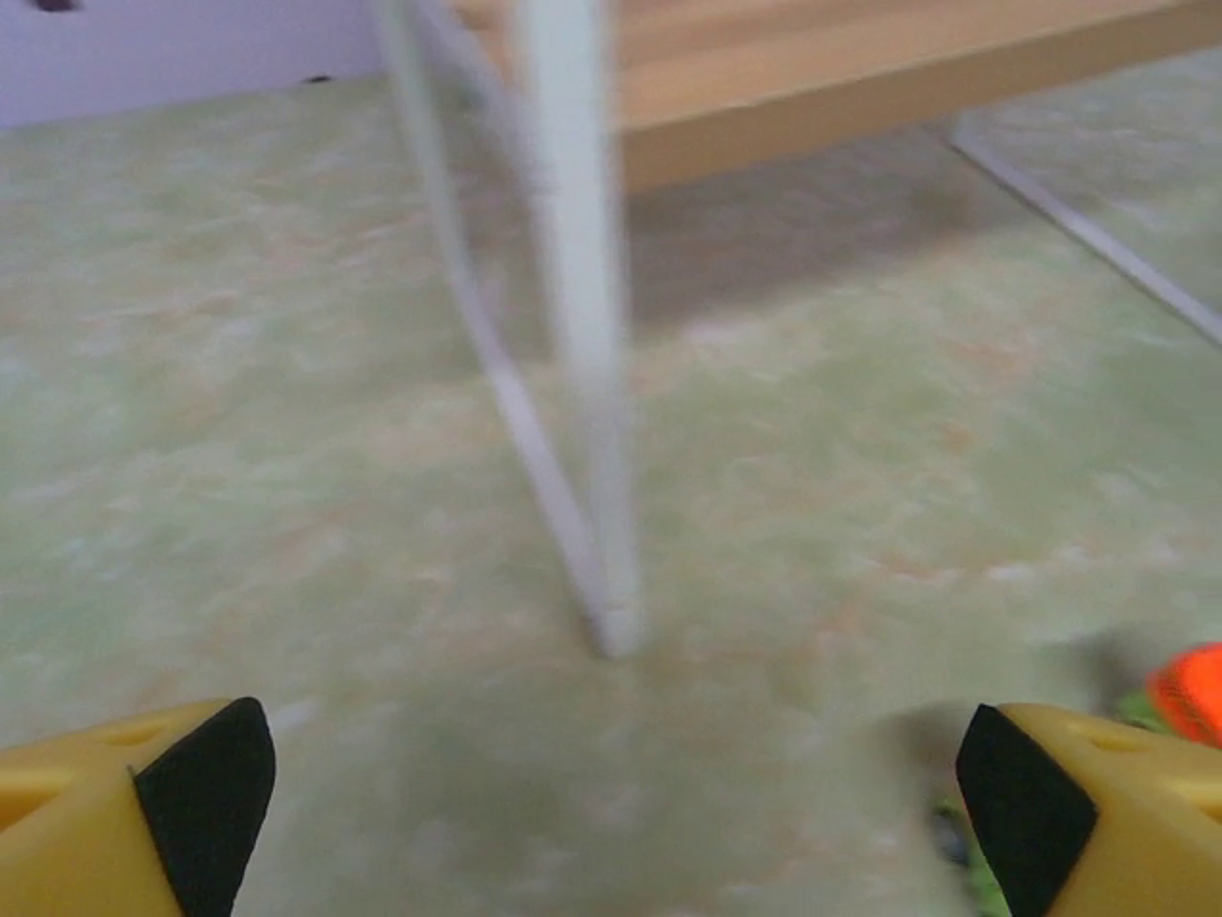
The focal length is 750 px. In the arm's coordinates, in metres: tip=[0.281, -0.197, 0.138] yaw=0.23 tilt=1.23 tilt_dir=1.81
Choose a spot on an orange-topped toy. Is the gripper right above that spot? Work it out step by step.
Orange-topped toy: pixel (1194, 694)
Going straight down, the gripper lands at: (625, 899)
Gap right in the image ~ 0.139 m
Gap up in the image ~ 0.039 m
Image right, in the arm's axes = (cos(yaw), sin(yaw)) = (cos(0.23), sin(0.23)) = (0.974, 0.228)
Image up, in the arm's axes = (-sin(yaw), cos(yaw)) = (-0.228, 0.974)
Move = gap right * image right + gap up * image up = 0.139 * (0.974, 0.228) + 0.039 * (-0.228, 0.974) = (0.126, 0.070) m
Target = tip + move = (0.281, -0.197) + (0.126, 0.070) = (0.407, -0.127) m
Distance to move = sqrt(0.126**2 + 0.070**2) = 0.144 m
Lined up (within 0.02 m)? 0.144 >= 0.02, so no
